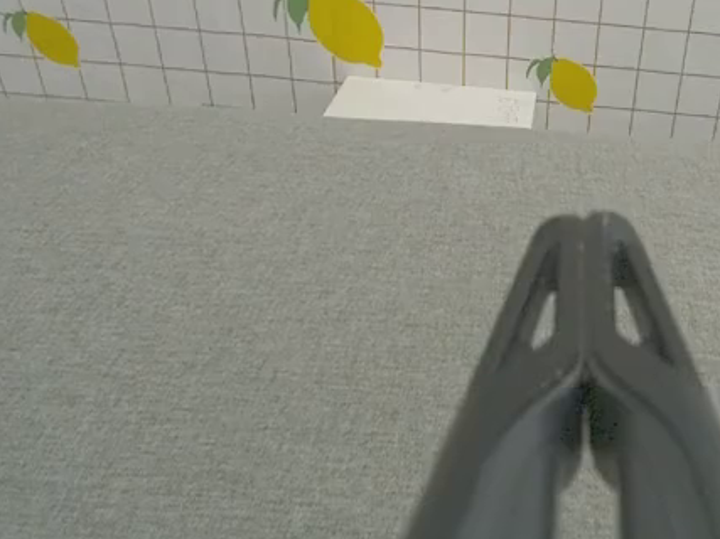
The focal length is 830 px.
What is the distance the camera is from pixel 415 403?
0.257m

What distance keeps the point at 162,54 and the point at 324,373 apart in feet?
2.563

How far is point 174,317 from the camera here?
30.1 cm

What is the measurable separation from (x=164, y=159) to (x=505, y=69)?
1.867 feet

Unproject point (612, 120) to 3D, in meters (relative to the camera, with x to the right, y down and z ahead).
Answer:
(0.276, -0.167, 0.880)

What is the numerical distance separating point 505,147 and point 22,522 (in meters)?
0.247

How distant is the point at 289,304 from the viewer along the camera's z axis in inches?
11.82

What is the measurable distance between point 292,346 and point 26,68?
86.3 cm

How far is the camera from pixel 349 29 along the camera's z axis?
0.899 m

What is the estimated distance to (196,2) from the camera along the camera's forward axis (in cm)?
92.2

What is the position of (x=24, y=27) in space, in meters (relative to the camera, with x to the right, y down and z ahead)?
(-0.367, -0.273, 0.991)

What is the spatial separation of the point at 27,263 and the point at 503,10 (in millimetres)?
634

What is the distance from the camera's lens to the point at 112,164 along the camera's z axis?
0.396 meters

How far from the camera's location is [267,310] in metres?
0.298

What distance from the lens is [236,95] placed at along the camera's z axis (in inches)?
38.55

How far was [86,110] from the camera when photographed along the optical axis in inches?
17.92

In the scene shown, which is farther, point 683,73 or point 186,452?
point 683,73

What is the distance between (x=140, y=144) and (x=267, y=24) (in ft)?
1.802

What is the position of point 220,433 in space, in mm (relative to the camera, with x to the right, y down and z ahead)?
(-39, 46, 257)
